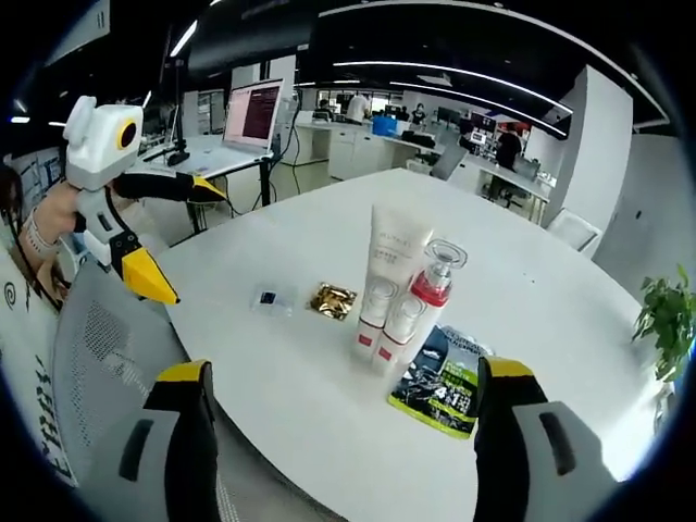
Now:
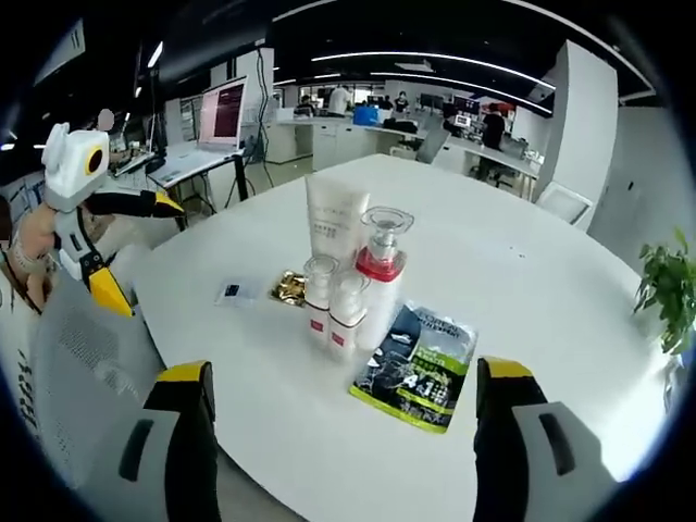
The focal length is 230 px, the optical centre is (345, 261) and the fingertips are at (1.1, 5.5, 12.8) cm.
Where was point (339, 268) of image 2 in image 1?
[398, 291]
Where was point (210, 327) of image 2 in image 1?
[246, 333]
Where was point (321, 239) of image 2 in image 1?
[380, 263]
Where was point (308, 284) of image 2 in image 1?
[365, 302]
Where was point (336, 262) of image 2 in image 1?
[395, 286]
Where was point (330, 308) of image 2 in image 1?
[385, 326]
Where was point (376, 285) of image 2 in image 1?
[430, 309]
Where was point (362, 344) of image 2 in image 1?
[403, 359]
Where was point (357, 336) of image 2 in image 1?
[403, 352]
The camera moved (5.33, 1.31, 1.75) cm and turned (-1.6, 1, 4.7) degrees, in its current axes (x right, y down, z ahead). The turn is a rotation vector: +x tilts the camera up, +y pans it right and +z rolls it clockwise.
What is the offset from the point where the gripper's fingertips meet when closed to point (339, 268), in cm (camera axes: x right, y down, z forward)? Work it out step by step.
In image 1: (398, 291)
Lens distortion: small
Corrected for the turn = (398, 291) rotated by (1.6, -1, -4.7) degrees = (396, 280)
Shift in x = 396 − 339 = 57 px
Pixels from centre = 396 − 345 = 51 px
Depth = (focal length × move right − pixels from centre × move ahead) / shift = (230 × 5.33 − 51 × 1.75) / 57 = (1225.9 − 89.25) / 57 = 1136.65 / 57 = 19.9 cm
Right of the camera = (x − centre x) × depth / focal length = (339 − 345) × 19.9 / 230 = -0.5 cm
Down from the camera = (y − centre y) × depth / focal length = (268 − 261) × 19.9 / 230 = 0.6 cm
From the fingertips = (right, down, depth) − fingertips = (-0.5, 0.6, 19.9) − (1.1, 5.5, 12.8) = (-1.6, -4.9, 7.1) cm
Between the fingers? no
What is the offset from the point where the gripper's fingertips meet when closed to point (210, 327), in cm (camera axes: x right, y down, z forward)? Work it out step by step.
In image 1: (246, 333)
Lens distortion: too large to triangulate
Estimated depth ≈ 27.1 cm
Right of the camera ≈ -18.8 cm
Down from the camera ≈ 9.3 cm
From the fingertips = (right, down, depth) − fingertips = (-18.8, 9.3, 27.1) − (1.1, 5.5, 12.8) = (-19.9, 3.8, 14.3) cm
Between the fingers? no
